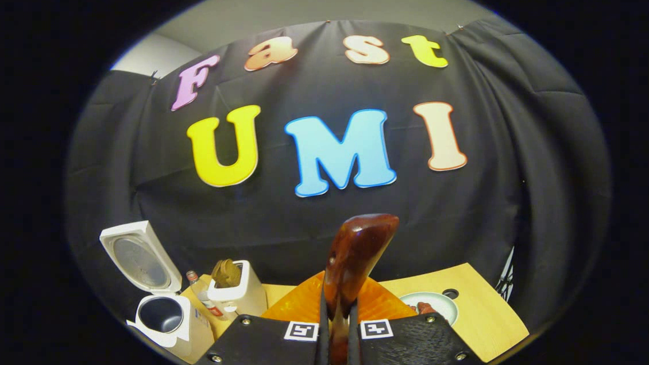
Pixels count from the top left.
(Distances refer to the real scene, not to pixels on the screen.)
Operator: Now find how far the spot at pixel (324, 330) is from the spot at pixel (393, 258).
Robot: 625 mm
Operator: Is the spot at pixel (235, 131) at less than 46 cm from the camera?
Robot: no
